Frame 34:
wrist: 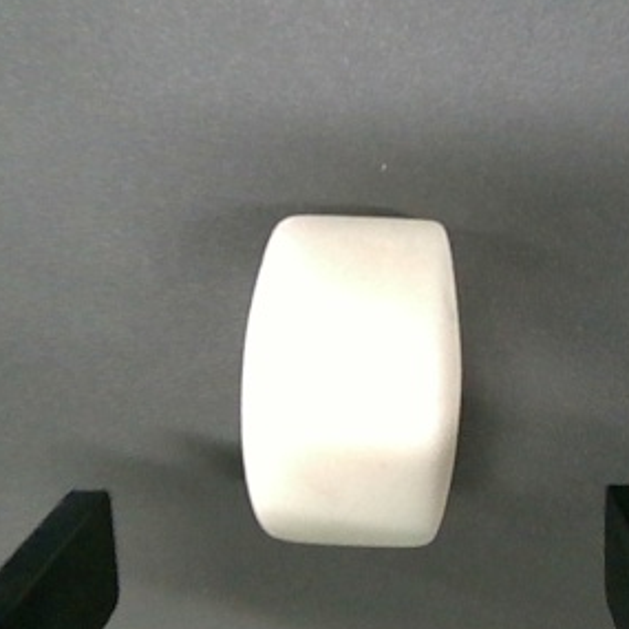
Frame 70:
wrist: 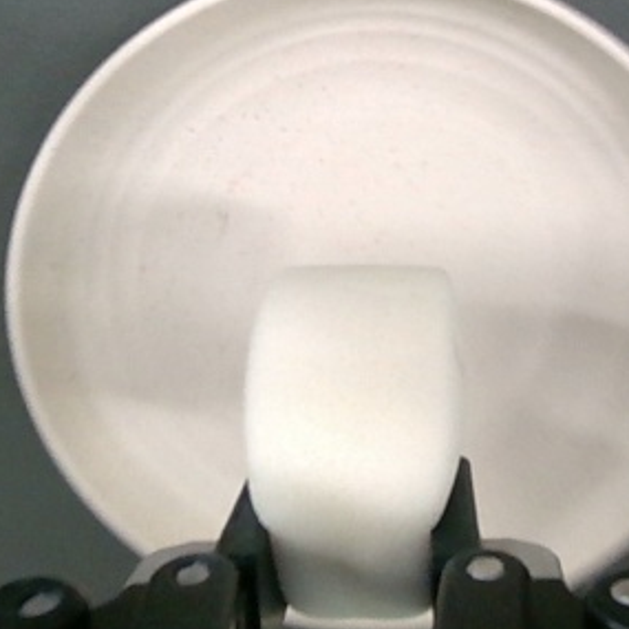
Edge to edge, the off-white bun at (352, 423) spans 3.3 cm.
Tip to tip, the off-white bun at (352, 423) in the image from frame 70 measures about 5.8 cm.
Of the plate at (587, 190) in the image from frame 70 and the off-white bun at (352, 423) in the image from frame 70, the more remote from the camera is the plate.
